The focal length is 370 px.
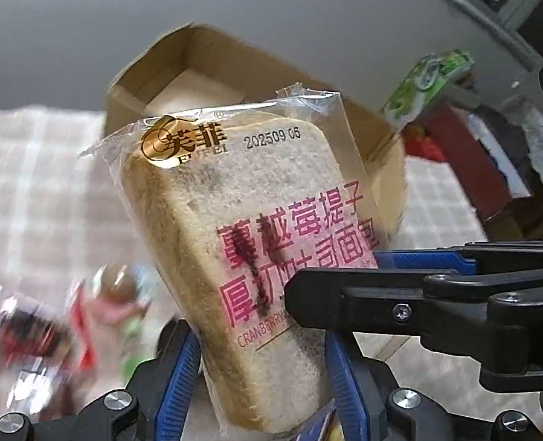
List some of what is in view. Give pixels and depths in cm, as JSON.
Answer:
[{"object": "loose sweets", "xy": [30, 339], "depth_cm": 17.1}, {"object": "cardboard box", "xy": [182, 66], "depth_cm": 38.1}, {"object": "bread packet", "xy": [248, 267], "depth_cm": 11.1}]

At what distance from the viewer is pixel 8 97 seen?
25.11 inches

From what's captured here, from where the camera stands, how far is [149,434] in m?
0.068

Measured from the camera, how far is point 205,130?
11.2cm

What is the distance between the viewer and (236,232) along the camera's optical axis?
0.364 ft

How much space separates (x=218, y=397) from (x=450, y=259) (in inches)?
4.24

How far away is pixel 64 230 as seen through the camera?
240 millimetres

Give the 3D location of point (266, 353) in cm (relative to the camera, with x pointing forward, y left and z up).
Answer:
(11.1, 0.1, -4.1)

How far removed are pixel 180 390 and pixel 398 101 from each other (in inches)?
40.48

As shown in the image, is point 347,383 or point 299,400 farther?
point 299,400

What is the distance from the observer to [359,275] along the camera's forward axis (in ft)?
0.343

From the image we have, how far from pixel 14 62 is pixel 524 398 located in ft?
3.345

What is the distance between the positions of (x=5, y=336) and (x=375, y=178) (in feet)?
1.192

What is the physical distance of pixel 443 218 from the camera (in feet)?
1.455

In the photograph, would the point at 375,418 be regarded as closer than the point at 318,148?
Yes

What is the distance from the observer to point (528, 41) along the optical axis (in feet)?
5.382

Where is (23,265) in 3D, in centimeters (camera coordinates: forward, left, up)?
(21.2, 16.9, -2.9)

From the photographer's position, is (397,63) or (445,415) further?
(397,63)
